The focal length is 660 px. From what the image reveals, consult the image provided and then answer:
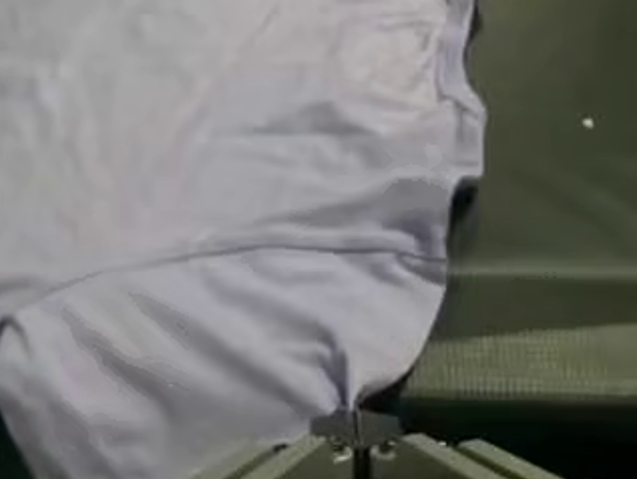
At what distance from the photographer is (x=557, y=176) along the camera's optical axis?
1.132 ft

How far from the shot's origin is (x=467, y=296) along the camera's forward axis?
0.977ft

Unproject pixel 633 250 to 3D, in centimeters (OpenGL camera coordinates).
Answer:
(14.7, -0.5, -30.6)

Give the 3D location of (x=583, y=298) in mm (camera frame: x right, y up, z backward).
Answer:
(118, -26, -292)

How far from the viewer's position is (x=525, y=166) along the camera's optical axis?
1.159ft

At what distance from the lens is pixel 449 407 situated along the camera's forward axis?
0.903ft

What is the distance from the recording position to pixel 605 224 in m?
0.320

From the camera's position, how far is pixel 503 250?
0.314 meters

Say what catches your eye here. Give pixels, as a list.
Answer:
- shirt (137, 107)

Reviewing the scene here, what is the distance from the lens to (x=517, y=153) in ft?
1.182

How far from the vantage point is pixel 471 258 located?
12.29 inches
